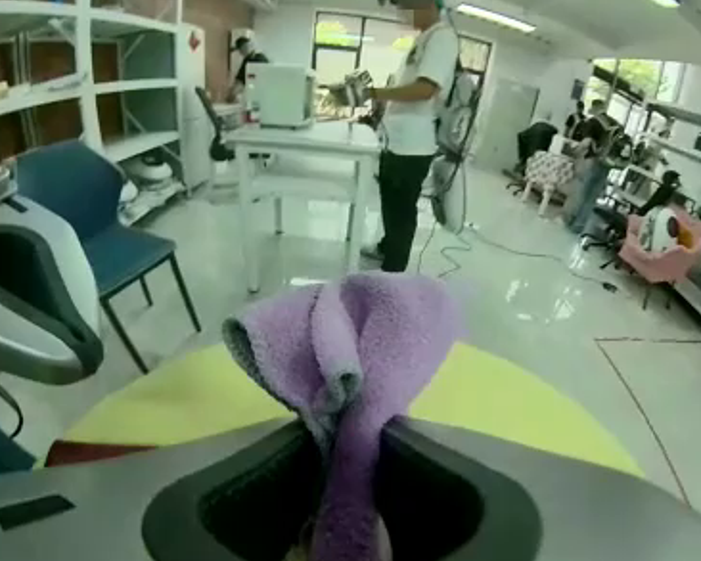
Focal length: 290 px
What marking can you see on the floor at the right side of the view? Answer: There are thin red lines on the floor that meet at a corner.
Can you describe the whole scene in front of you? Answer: I'm in a bright indoor workspace with a shiny pale floor, white shelves and several chairs. A fuzzy purple cloth is right in front of me, above a yellow-green surface. A person in a white shirt stands by a white table further back, and more people are in the background.
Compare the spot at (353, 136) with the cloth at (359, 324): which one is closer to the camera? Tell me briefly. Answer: Should be the cloth at (359, 324).
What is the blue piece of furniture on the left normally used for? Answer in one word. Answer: Sitting
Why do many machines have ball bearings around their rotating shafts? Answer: Ball bearings reduce friction so the shaft can turn smoothly with less wear.
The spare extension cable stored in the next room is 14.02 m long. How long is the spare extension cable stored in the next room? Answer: The spare extension cable is 14.02 m long.
